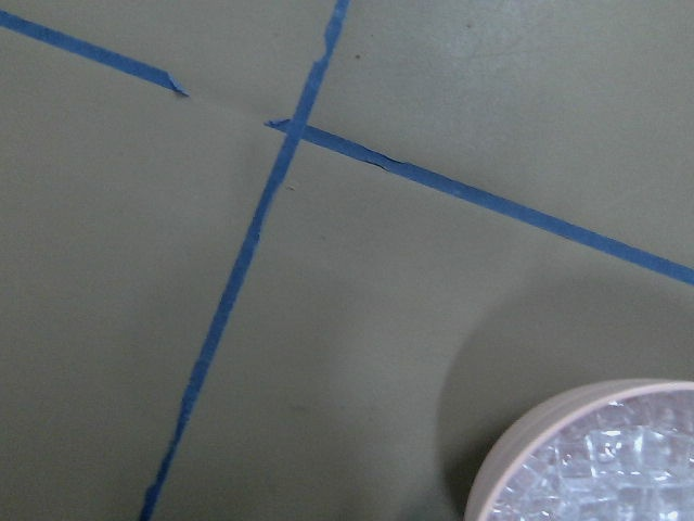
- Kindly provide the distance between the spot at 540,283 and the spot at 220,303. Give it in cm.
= 21.1
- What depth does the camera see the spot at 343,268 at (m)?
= 0.330
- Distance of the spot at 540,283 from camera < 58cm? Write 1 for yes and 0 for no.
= 1
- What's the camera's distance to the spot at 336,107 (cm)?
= 32.7
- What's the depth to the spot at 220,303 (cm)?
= 33.0
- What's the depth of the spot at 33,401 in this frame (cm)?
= 33.2
